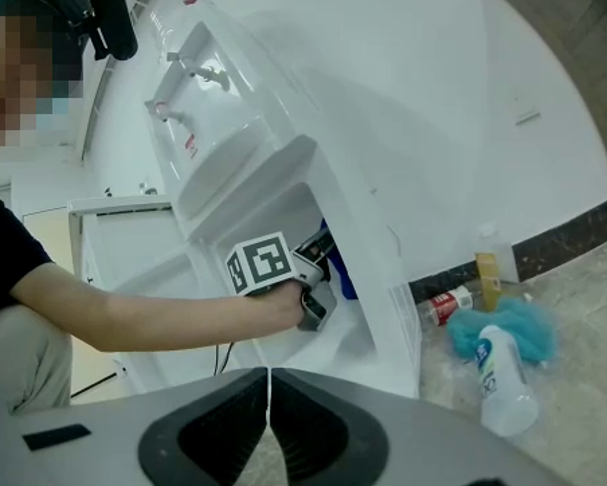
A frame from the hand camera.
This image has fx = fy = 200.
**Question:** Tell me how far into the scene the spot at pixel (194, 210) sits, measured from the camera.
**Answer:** 0.310 meters

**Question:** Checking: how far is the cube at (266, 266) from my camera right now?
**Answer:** 0.259 meters

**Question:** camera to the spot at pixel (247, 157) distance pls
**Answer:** 0.249 meters

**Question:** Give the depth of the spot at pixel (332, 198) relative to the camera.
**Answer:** 0.256 meters

